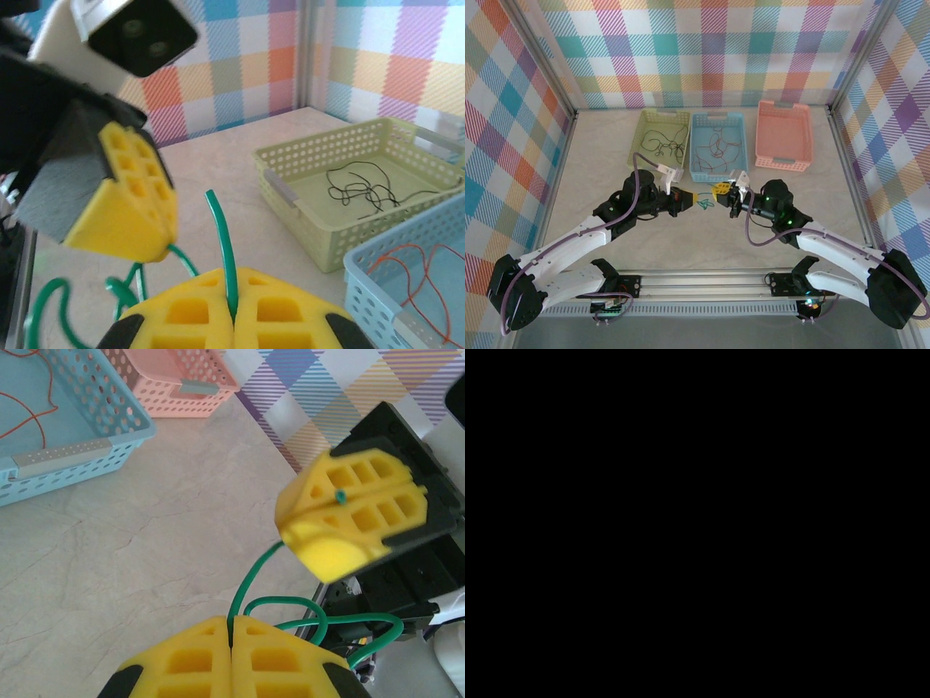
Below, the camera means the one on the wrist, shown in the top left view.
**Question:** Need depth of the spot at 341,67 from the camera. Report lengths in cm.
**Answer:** About 72.6 centimeters.

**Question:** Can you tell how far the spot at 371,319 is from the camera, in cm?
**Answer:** About 26.5 centimeters.

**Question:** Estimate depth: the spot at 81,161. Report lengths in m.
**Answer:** About 0.115 meters.

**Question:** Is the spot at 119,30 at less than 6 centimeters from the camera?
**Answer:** Nope.

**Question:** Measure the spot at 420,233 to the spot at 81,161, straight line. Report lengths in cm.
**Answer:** About 34.6 centimeters.

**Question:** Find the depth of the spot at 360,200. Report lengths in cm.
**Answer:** About 45.5 centimeters.

